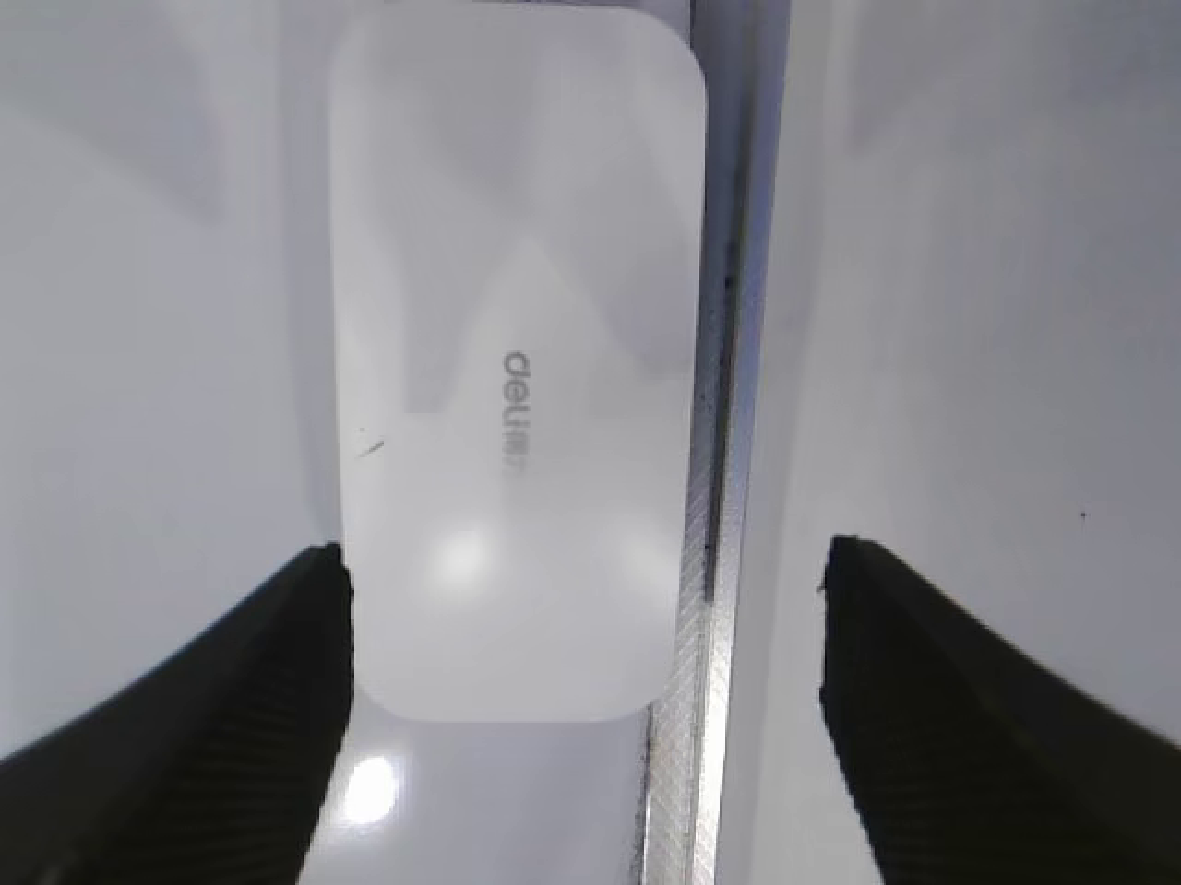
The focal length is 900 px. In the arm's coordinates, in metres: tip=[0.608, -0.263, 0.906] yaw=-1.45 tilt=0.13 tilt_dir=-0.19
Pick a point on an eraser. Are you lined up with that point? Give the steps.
Eraser: at (517, 369)
Spot straight below the gripper: (568, 452)
Error right in the image ≈ -0.009 m
Error up in the image ≈ 0.016 m
Image right, in the arm's axes = (cos(yaw), sin(yaw)) = (cos(-1.45), sin(-1.45)) = (0.121, -0.993)
Image up, in the arm's axes = (-sin(yaw), cos(yaw)) = (0.993, 0.121)
Move = error right * image right + error up * image up = -0.009 * (0.121, -0.993) + 0.016 * (0.993, 0.121) = (0.015, 0.011) m
Target = tip + move = (0.608, -0.263) + (0.015, 0.011) = (0.623, -0.252) m
Distance to move = sqrt(0.015^2 + 0.011^2) = 0.019 m
Lined up (within 0.02 m)? 0.019 < 0.02, so yes
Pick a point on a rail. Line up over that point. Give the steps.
Rail: at (729, 369)
Spot straight below the gripper: (568, 452)
Error right in the image ≈ 0.037 m
Error up in the image ≈ 0.010 m
Image right, in the arm's axes = (cos(yaw), sin(yaw)) = (cos(-1.45), sin(-1.45)) = (0.121, -0.993)
Image up, in the arm's axes = (-sin(yaw), cos(yaw)) = (0.993, 0.121)
Move = error right * image right + error up * image up = 0.037 * (0.121, -0.993) + 0.010 * (0.993, 0.121) = (0.014, -0.036) m
Target = tip + move = (0.608, -0.263) + (0.014, -0.036) = (0.622, -0.299) m
Distance to move = sqrt(0.014^2 + (-0.036)^2) = 0.039 m
Already lined up (within 0.02 m)? 0.039 >= 0.02, so no
